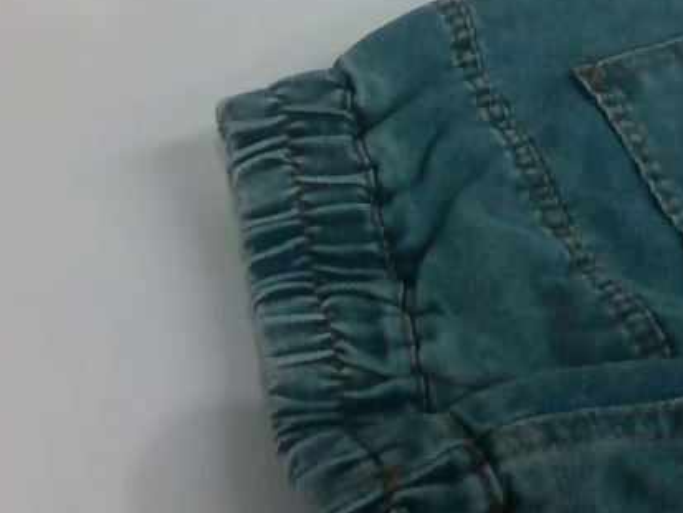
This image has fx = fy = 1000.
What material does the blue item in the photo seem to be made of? It seems to be made of denim.
Is the spot at (543, 15) or is the waist located at (300, 252) the farther one from the camera? spot at (543, 15)
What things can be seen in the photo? blue denim garment, plain white surface
Distance of the spot at (126, 192) from the lens in inches? Leave out the unit. 12.5
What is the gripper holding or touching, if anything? nothing visible; no gripper in view
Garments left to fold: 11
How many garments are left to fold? There are 11 garments left to fold.
